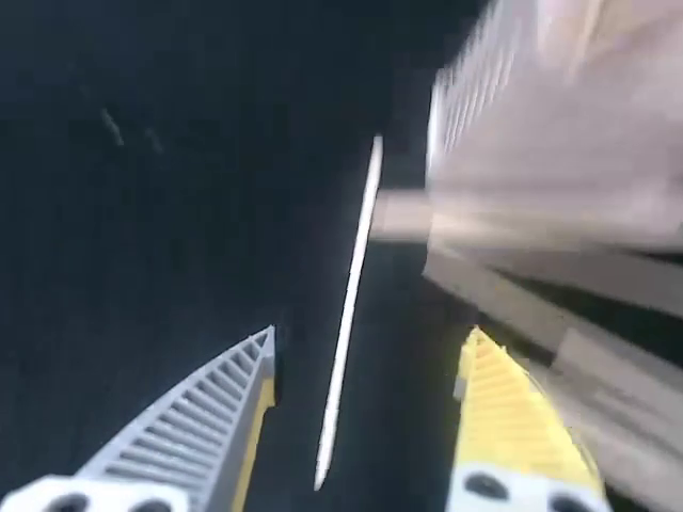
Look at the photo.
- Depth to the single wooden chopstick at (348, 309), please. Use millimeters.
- 308 millimeters.
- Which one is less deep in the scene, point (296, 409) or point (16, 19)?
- Point (296, 409).
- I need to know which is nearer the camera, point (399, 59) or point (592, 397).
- Point (592, 397).
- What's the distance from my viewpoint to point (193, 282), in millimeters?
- 316 millimeters.
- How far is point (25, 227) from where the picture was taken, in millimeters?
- 328 millimeters.
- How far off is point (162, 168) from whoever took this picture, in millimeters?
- 339 millimeters.
